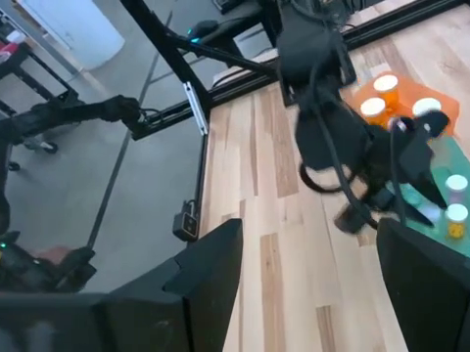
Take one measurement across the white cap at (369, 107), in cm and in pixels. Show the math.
Real size ≈ 4.5 cm
Edges: (360, 107), (385, 107)
Apparent size = 385 - 360 = 25 px
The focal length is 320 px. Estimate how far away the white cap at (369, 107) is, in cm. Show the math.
Distance = focal length × real size / apparent size = 320 × 4.5 / 25 = 57.6 cm
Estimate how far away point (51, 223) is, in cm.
259.5
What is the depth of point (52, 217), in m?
2.641
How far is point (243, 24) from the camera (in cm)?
119.3
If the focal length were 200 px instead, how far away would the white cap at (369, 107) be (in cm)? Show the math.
Distance = focal length × real size / apparent size = 200 × 4.5 / 25 = 36.0 cm
